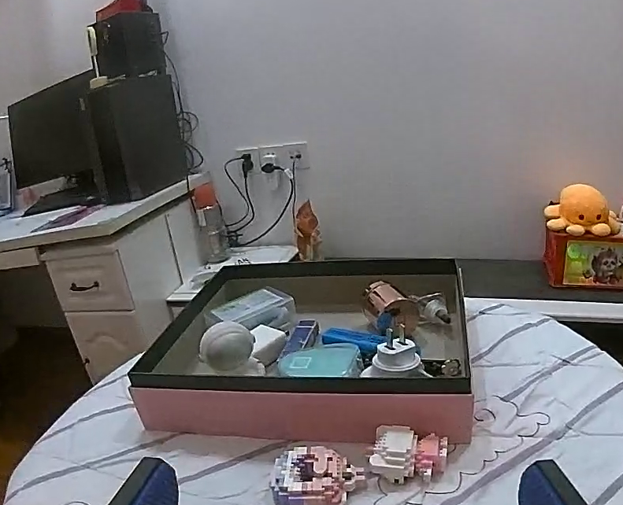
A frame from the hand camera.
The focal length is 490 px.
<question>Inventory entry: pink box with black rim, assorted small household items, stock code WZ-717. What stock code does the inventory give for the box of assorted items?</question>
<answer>The inventory gives its stock code as WZ-717.</answer>
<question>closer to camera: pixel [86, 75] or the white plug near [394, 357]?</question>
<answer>It looks like the white plug near [394, 357] is nearer.</answer>
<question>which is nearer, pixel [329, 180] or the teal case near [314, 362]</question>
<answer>the teal case near [314, 362]</answer>
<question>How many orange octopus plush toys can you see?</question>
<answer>Just one</answer>
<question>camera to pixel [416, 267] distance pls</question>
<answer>Looks like 54.8 cm.</answer>
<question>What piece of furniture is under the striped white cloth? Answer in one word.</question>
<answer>Table</answer>
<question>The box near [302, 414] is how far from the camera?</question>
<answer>I'd say 35.3 cm.</answer>
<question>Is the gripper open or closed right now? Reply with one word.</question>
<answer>Open</answer>
